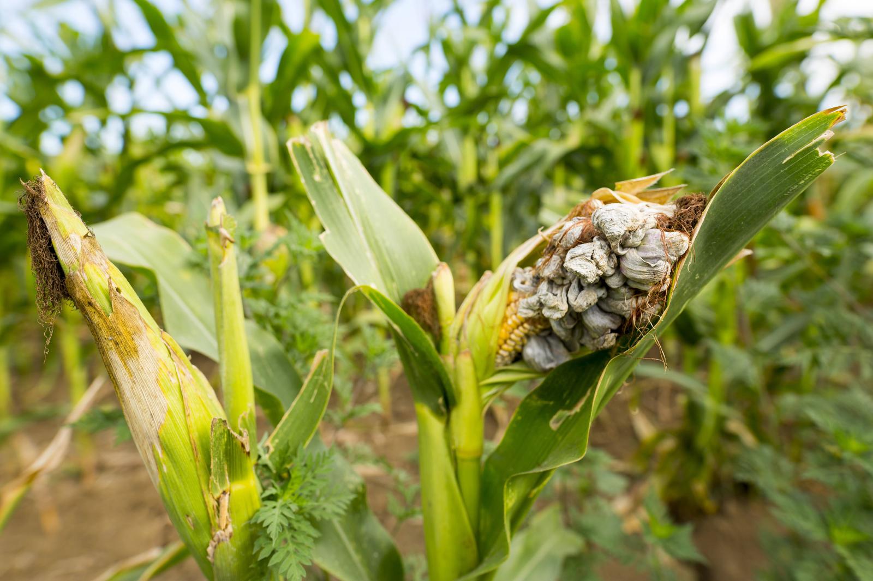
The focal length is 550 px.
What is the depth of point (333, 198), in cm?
37.4
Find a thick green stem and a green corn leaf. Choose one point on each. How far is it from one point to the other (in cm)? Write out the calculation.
Thick green stem: pixel (229, 325), depth ≈ 29.2 cm
Green corn leaf: pixel (605, 373), depth ≈ 27.8 cm
Offset in the image plane ≈ 19.6 cm
Depth offset = 29.2 - 27.8 = 1.4 cm
Straight-line distance = √(offset in the image plane² + depth offset²) = √(19.6² + 1.4²) = 19.6 cm
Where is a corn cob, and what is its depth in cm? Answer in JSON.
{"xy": [597, 274], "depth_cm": 25.9}
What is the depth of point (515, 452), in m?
0.347
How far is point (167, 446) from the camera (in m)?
0.277
